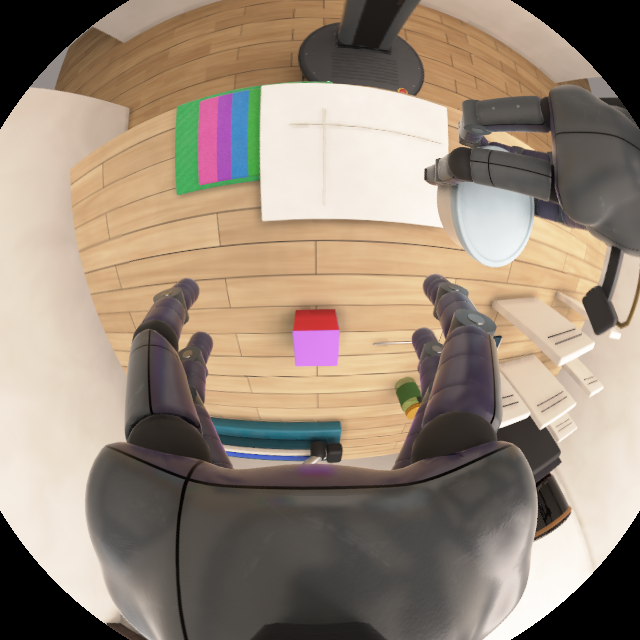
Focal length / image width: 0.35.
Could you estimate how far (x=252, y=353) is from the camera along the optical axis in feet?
2.04

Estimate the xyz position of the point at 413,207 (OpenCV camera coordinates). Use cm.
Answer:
(20.8, -25.0, 42.6)

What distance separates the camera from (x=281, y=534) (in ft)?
0.06

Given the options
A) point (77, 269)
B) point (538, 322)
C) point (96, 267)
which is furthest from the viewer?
point (77, 269)

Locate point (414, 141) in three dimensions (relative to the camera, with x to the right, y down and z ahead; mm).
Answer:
(205, -387, 348)

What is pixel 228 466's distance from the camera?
7.4cm

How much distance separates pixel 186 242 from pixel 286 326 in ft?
1.10

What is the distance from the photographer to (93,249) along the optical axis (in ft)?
1.38

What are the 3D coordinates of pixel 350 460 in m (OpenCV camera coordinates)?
(0.211, 0.970, 1.332)

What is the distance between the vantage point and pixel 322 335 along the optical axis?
47.8cm

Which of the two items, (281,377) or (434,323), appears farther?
(281,377)

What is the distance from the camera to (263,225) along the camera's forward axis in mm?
451

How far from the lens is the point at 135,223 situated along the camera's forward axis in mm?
410

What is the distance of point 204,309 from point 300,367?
320 millimetres

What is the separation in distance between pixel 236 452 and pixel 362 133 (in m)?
1.03

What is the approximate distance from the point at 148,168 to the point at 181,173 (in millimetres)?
118

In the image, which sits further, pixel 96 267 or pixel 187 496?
pixel 96 267

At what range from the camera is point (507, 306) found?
0.51 m

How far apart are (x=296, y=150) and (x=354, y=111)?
153mm

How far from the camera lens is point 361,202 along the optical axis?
1.374 ft

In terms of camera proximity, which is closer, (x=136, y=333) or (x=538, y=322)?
(x=136, y=333)

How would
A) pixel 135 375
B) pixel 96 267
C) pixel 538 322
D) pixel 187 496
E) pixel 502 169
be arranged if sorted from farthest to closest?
pixel 96 267 → pixel 538 322 → pixel 502 169 → pixel 135 375 → pixel 187 496

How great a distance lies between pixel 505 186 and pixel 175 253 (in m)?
0.61
